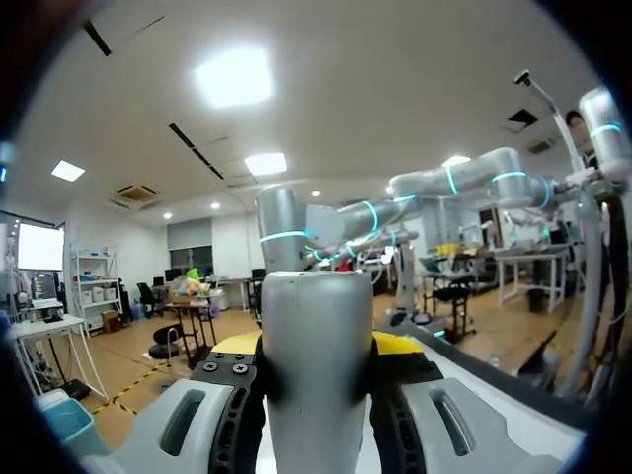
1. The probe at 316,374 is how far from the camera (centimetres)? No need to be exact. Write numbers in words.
seven centimetres
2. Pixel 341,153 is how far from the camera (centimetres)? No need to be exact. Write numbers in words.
three hundred nine centimetres
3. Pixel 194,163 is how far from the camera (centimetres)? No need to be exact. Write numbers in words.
two hundred fifty-three centimetres
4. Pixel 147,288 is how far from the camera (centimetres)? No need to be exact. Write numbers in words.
three hundred sixty-nine centimetres
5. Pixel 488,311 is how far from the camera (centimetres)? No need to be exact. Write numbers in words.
two hundred fifteen centimetres
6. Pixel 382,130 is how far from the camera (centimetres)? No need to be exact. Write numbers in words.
two hundred forty-eight centimetres
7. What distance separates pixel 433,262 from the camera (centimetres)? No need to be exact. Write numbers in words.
two hundred nineteen centimetres
